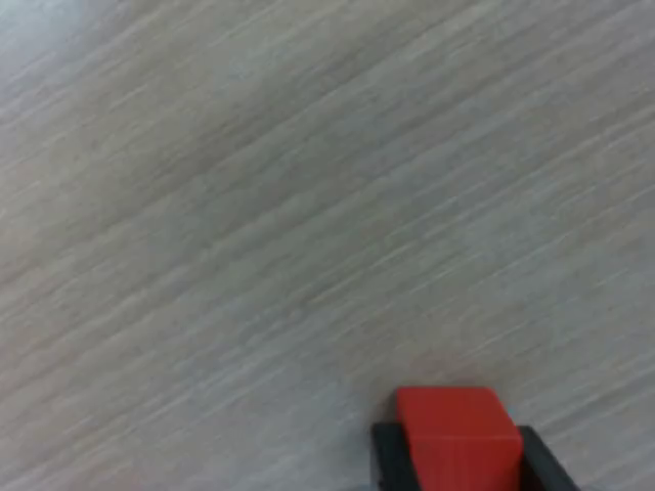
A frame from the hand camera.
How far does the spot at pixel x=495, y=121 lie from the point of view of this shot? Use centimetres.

The camera is 15.3 centimetres from the spot at pixel x=495, y=121.

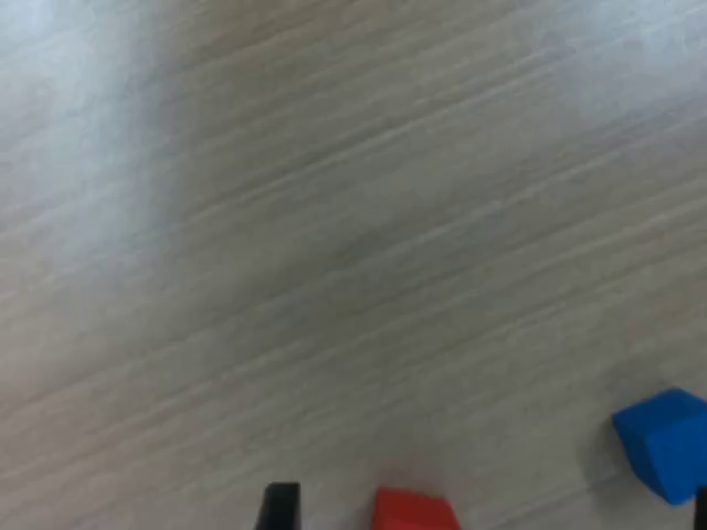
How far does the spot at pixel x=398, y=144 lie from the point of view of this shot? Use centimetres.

The camera is 23.4 centimetres from the spot at pixel x=398, y=144.

